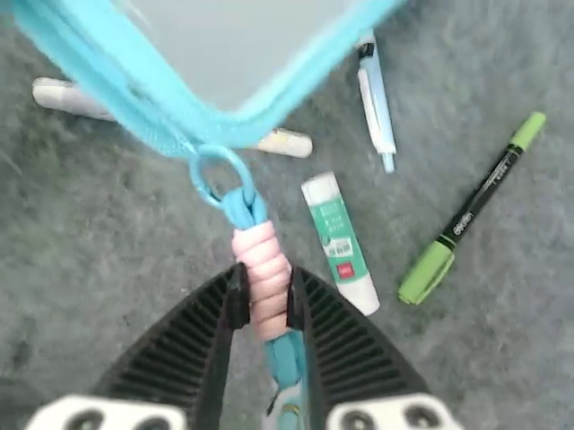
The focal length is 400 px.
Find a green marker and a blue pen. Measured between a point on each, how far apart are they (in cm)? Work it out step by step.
Green marker: pixel (471, 210), depth ≈ 24.8 cm
Blue pen: pixel (376, 99), depth ≈ 22.7 cm
Gap across the image ≈ 8.8 cm
Depth gap = 24.8 - 22.7 = 2.1 cm
Straight-line distance = √(gap across the image² + depth gap²) = √(8.8² + 2.1²) = 9.0 cm
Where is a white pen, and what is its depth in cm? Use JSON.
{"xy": [67, 98], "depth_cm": 20.1}
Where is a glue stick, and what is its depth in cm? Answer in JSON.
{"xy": [340, 243], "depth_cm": 22.9}
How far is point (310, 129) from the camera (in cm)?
23.1
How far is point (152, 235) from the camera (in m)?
0.22
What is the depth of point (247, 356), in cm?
23.8
